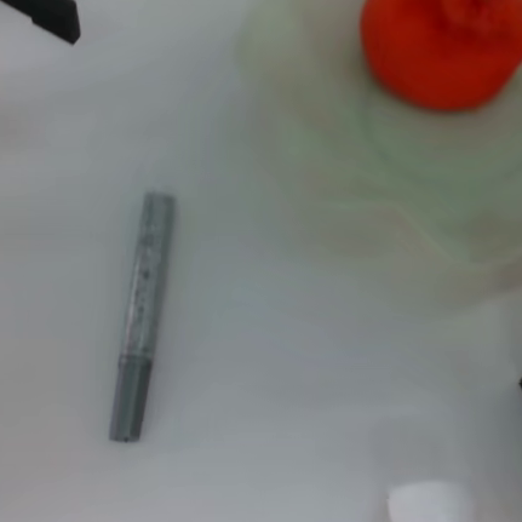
Q: What would you say the width of the marker located at [150, 265] is, in inches?
A: Approximately 0.5 inches.
Q: How long do you think the marker located at [150, 265] is, in inches?
A: I'd say 4.3 inches.
Q: Can you tell how far the marker located at [150, 265] is from the camera, in inches?
A: About 12.4 inches from the camera.
